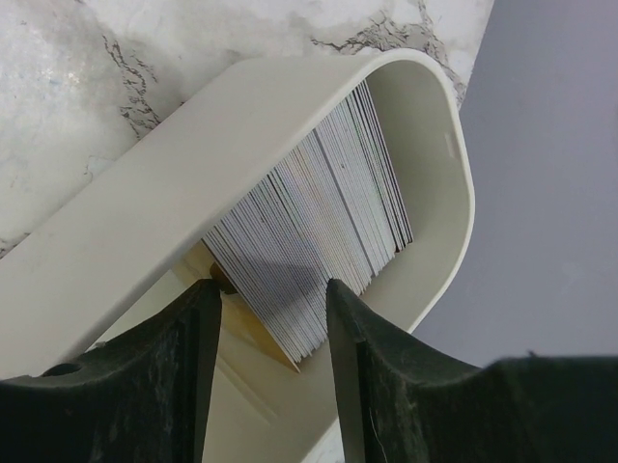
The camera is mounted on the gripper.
point 177,122 camera distance - 14.9 centimetres
point 80,234 → point 177,122 length - 5.3 centimetres
distance camera to point 262,132 - 11.7 centimetres
measured depth of point 541,426 - 3.1 centimetres
measured depth of point 218,116 - 13.7 centimetres
